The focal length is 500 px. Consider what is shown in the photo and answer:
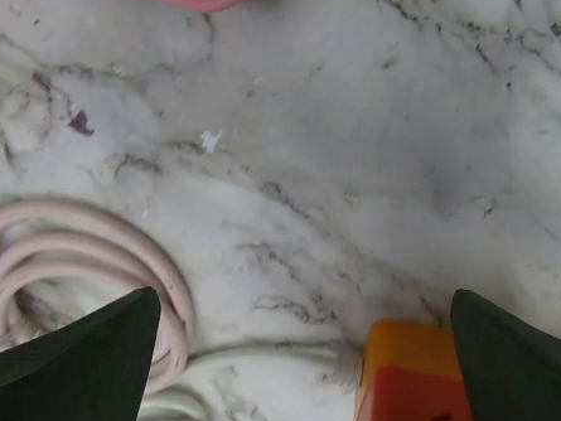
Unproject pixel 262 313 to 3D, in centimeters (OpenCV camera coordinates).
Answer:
(-0.7, 4.5, 21.3)

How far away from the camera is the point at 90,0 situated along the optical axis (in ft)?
0.507

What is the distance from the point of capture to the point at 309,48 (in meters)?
0.148

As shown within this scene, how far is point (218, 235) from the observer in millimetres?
194

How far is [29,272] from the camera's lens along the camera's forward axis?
22.1 centimetres

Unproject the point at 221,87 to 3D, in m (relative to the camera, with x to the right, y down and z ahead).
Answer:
(-0.018, -0.039, 0.161)

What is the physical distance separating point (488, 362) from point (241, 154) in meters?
0.103

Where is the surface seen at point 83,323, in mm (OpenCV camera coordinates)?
(-45, 26, 117)

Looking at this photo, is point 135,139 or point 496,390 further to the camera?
point 135,139

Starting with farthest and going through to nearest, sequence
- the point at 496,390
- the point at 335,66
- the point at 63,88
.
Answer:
the point at 63,88 > the point at 335,66 > the point at 496,390

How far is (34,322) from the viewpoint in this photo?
0.810 feet

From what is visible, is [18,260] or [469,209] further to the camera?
[18,260]

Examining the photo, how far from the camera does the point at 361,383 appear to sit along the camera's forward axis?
0.205 meters

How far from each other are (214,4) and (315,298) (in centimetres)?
11.9

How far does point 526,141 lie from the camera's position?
0.149m

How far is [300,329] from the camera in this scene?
214 millimetres

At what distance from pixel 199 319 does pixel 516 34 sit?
0.167 metres

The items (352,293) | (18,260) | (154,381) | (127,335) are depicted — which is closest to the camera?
(127,335)

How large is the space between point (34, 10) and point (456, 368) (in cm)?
18.5

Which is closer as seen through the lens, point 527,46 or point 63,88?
point 527,46

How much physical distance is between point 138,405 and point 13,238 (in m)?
0.118

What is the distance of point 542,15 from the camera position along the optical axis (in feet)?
0.425

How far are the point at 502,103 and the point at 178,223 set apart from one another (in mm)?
123
